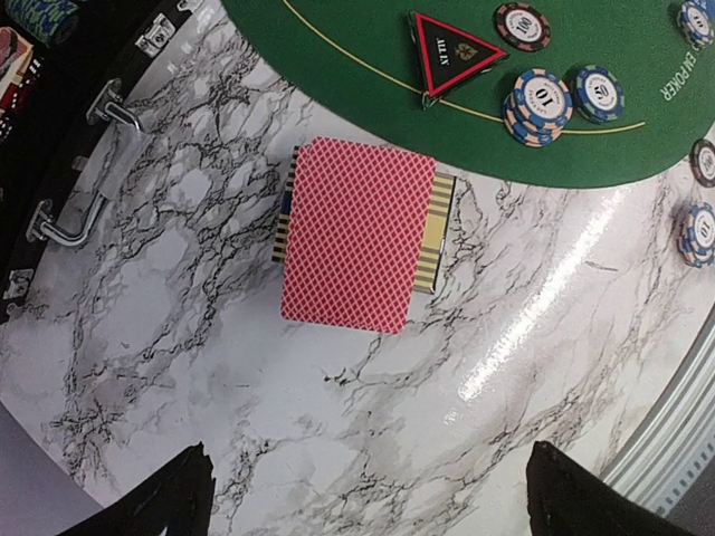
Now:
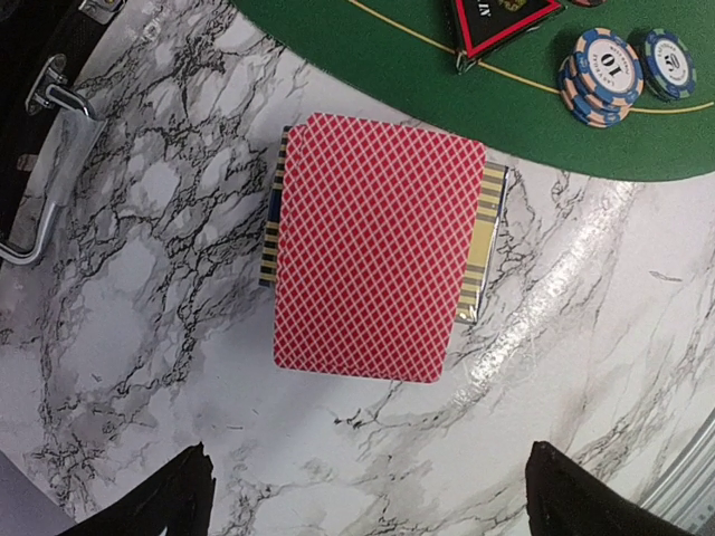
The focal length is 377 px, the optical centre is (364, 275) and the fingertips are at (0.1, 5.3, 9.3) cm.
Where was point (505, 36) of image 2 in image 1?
[460, 79]
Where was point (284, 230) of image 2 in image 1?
[293, 217]
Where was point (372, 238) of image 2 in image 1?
[355, 225]
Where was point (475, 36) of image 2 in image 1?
[436, 80]
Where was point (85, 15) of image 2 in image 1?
[139, 49]
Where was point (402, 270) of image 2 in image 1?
[377, 249]
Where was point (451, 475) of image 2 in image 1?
[422, 432]
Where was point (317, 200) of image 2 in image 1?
[317, 197]
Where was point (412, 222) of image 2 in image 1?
[383, 213]
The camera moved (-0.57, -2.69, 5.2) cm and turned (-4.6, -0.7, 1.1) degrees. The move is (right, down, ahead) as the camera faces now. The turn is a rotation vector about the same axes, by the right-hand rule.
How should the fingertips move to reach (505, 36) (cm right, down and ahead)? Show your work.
In image 1: (460, 79)
Lens distortion: too large to triangulate
Estimated depth ≈ 13.4 cm
Right of the camera ≈ 6.2 cm
Down from the camera ≈ -10.4 cm
Offset = (right, down, depth) - fingertips = (6.2, -10.4, 13.4) - (0.1, 5.3, 9.3) = (6.1, -15.7, 4.1) cm
If I closed now, would that point be between the fingertips? no
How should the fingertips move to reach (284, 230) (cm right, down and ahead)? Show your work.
In image 1: (293, 217)
Lens distortion: small
Without the rotation = (293, 217) rotated by (4.6, 0.7, -1.1) degrees = (295, 187)
Disparity in y = 187 - 230 = -43 px
Pixels from centre = 187 - 275 = -88 px
Depth = (focal length * move down - pixels from centre * move ahead) / disparity = (377 * (-2.69) - (-88) * 5.2) / (-43) = (-1014.13 - (-457.6)) / (-43) = -556.53 / (-43) = 12.9 cm
Right of the camera = (x - centre x) * depth / focal length = (284 - 364) * 12.9 / 377 = -2.7 cm
Down from the camera = (y - centre y) * depth / focal length = (230 - 275) * 12.9 / 377 = -1.5 cm
Offset = (right, down, depth) - fingertips = (-2.7, -1.5, 12.9) - (0.1, 5.3, 9.3) = (-2.8, -6.8, 3.6) cm
If I closed now, would that point be between the fingertips? no
